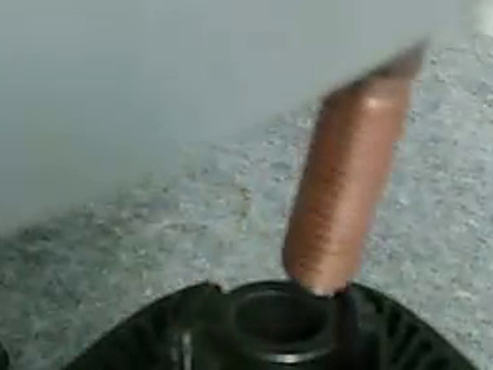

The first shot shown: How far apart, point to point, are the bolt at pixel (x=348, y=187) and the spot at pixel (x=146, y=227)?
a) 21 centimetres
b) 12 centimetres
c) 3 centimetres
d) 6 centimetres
a
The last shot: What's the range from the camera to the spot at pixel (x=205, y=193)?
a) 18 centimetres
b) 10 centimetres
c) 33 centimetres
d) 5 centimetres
c
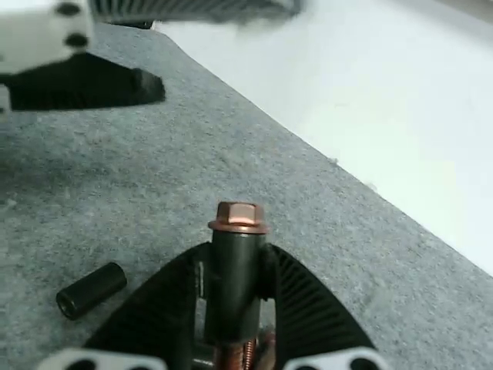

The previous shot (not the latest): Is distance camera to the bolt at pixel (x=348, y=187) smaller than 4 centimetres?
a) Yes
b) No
b
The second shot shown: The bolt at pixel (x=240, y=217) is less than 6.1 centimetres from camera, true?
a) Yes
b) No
b
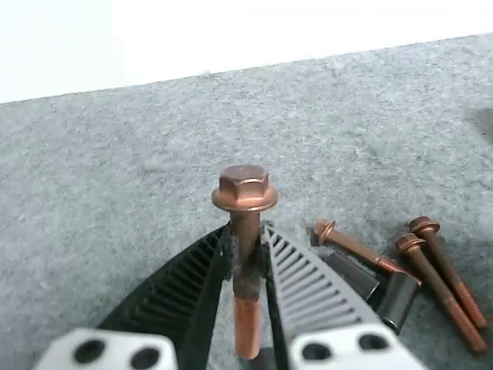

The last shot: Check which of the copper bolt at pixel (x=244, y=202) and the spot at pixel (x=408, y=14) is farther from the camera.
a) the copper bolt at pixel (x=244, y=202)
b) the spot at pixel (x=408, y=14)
b
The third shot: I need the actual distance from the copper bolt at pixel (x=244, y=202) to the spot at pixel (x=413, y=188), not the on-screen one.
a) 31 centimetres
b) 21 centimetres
b
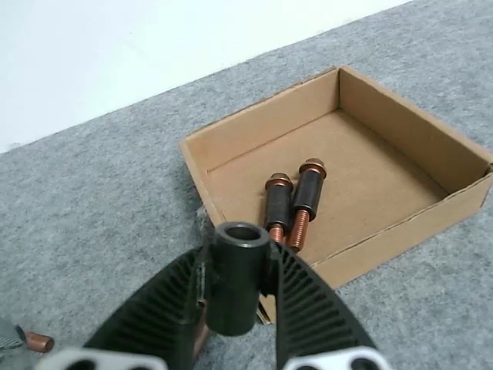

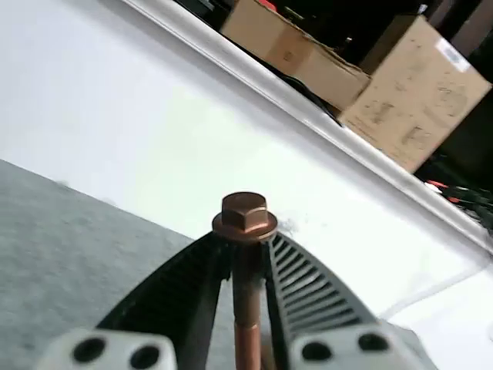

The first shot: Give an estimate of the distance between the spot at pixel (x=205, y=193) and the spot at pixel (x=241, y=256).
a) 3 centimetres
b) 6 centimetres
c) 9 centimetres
a
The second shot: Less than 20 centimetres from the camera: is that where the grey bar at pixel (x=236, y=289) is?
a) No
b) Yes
b
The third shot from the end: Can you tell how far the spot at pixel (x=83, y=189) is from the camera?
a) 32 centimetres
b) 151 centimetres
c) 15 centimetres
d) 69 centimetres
a
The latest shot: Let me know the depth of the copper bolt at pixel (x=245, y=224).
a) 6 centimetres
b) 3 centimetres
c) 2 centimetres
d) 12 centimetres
d
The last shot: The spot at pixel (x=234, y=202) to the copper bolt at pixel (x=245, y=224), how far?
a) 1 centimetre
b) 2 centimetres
a
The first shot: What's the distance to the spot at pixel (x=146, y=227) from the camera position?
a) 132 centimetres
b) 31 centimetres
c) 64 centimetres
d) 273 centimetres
b
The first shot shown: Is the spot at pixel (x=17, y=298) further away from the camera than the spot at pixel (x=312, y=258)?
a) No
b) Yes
b
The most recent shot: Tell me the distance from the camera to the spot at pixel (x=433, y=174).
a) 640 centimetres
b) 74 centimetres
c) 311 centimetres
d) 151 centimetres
b
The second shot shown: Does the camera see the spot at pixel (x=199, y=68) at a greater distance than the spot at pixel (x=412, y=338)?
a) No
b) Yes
b
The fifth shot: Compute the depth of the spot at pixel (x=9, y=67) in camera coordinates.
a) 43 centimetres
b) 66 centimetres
a
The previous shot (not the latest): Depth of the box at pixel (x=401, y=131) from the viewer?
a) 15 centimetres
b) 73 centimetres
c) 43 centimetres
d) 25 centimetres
d
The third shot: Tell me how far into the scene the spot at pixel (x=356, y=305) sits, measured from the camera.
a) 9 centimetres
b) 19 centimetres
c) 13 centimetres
a
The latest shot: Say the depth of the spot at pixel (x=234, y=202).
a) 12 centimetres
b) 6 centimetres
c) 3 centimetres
a
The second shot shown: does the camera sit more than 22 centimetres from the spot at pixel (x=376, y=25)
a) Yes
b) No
a
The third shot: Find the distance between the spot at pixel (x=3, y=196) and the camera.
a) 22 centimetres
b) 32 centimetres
b
